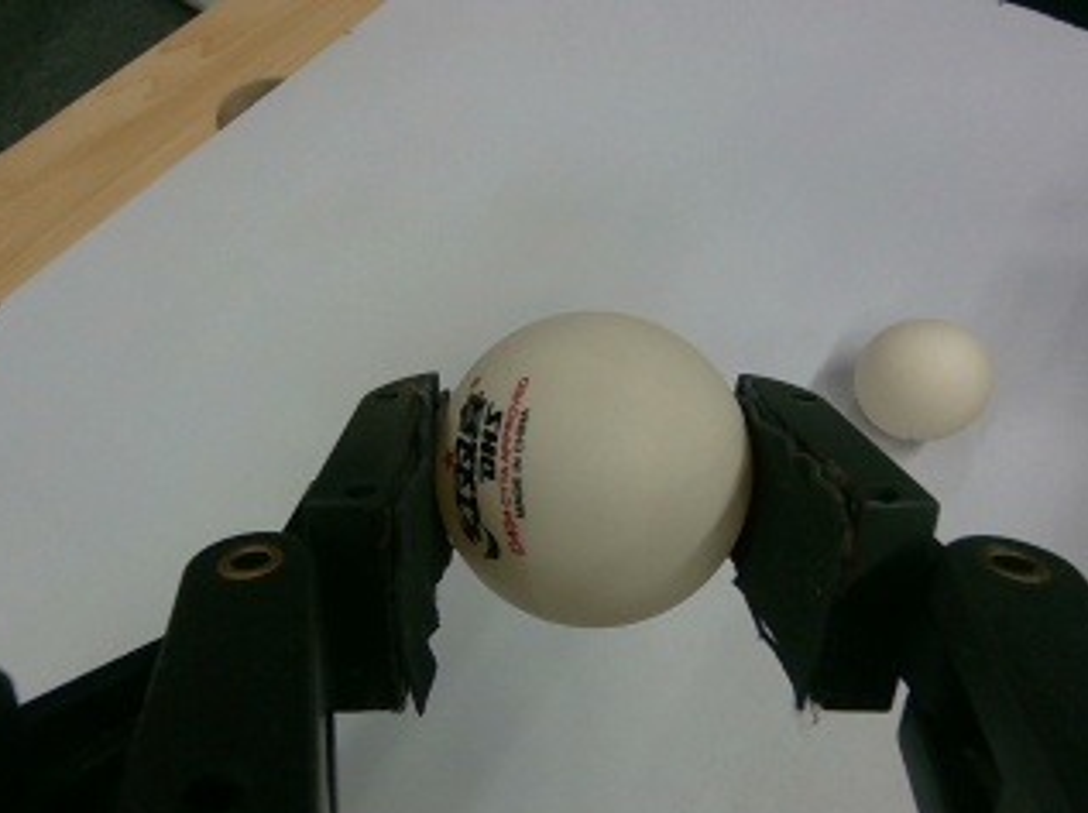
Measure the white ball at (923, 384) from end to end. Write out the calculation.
Real size ≈ 3.7 cm
Edge pixels: (923, 320), (923, 437)
Size in pixels = 437 - 320 = 117 px
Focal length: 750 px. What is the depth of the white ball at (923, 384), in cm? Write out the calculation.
Distance = focal length · real size / size in pixels = 750 · 3.7 / 117 = 23.7 cm
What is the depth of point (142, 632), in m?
0.227
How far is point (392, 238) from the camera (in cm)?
29.9
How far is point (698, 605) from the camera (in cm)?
22.9
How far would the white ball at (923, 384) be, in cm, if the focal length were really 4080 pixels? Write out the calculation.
Distance = focal length · real size / size in pixels = 4080 · 3.7 / 117 = 129.0 cm
